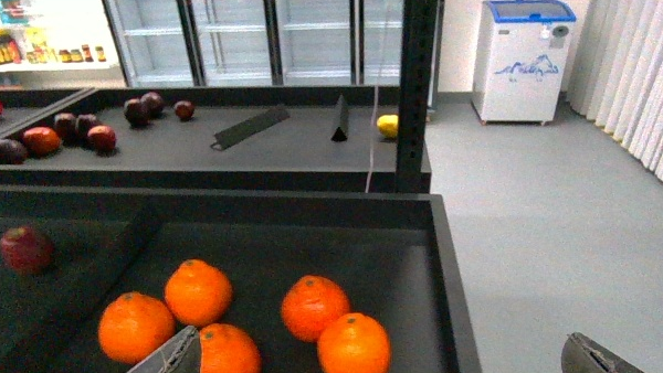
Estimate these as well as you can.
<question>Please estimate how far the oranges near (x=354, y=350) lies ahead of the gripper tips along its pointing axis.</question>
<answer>About 0.32 m.</answer>
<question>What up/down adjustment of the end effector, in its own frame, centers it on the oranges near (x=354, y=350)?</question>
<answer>0.30 m down.</answer>
